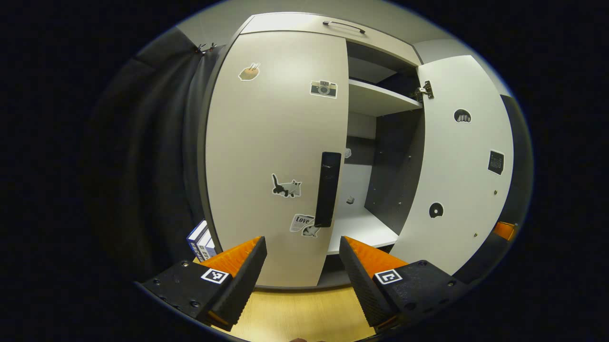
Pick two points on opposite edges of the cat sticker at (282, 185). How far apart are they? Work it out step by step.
True size ≈ 5.0 cm
Opposite edges: (273, 183), (300, 191)
Apparent size = √((300 − 273)² + (191 − 183)²) = 28 px
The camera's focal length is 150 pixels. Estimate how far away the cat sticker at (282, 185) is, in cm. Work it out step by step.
Distance = focal length × true size / apparent size = 150 × 5.0 / 28 = 26.8 cm
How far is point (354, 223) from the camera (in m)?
0.477
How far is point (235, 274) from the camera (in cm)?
6.9
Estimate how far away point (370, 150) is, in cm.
56.4
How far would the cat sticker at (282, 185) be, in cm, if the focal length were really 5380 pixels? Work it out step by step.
Distance = focal length × true size / apparent size = 5380 × 5.0 / 28 = 960.7 cm
